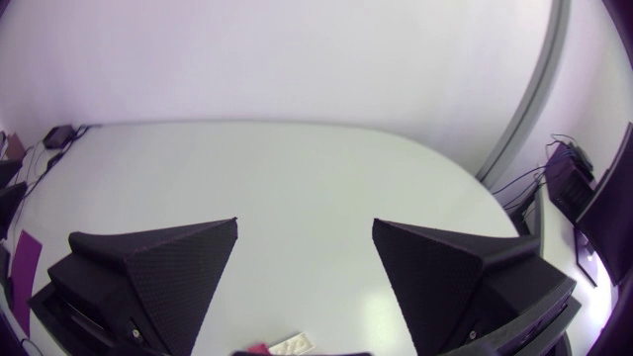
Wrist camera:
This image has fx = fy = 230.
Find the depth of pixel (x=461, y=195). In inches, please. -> I'd estimate 20.3 inches.
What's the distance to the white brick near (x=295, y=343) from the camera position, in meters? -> Approximately 0.262 meters.
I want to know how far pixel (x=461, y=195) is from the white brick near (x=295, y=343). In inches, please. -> 21.4 inches or so.
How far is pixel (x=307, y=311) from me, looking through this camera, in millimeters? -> The depth is 316 millimeters.
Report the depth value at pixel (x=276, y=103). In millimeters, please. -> Roughly 642 millimeters from the viewpoint.
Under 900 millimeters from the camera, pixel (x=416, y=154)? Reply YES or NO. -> YES.
